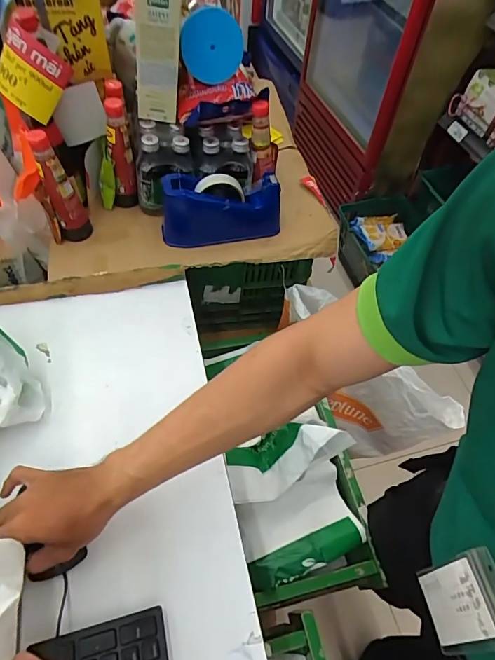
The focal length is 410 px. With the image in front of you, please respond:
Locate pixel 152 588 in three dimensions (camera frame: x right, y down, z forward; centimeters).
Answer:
(-10.3, 28.0, 44.9)

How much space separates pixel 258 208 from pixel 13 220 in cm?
41.5

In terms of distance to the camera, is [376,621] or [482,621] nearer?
[482,621]

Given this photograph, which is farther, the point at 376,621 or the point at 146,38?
the point at 376,621

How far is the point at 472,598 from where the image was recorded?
338 millimetres

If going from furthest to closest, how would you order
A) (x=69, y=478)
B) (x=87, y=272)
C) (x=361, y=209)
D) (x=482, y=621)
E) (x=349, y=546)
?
(x=361, y=209), (x=87, y=272), (x=349, y=546), (x=69, y=478), (x=482, y=621)

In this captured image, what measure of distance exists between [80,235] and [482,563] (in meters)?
0.72

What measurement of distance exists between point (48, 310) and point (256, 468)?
0.40 m

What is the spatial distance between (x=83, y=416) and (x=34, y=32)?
564 mm

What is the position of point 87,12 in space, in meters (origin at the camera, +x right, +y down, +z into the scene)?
(-0.272, -0.541, 0.707)

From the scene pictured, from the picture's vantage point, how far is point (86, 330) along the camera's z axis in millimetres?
615

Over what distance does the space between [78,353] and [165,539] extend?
0.28 metres

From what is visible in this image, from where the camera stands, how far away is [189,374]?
59.3 centimetres

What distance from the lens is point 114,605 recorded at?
43.2 centimetres

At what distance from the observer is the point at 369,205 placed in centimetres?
168.1

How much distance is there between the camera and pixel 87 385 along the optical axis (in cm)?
57.4

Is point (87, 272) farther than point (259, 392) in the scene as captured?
Yes

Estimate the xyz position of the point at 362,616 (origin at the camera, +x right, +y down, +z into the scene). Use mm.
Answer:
(303, 759, 1097)

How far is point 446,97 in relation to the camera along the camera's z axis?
4.596ft

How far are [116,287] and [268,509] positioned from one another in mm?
425

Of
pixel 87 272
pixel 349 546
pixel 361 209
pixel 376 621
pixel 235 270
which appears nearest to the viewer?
pixel 349 546

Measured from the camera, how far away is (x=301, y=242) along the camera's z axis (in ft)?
2.45

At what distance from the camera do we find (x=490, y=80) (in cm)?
129.1
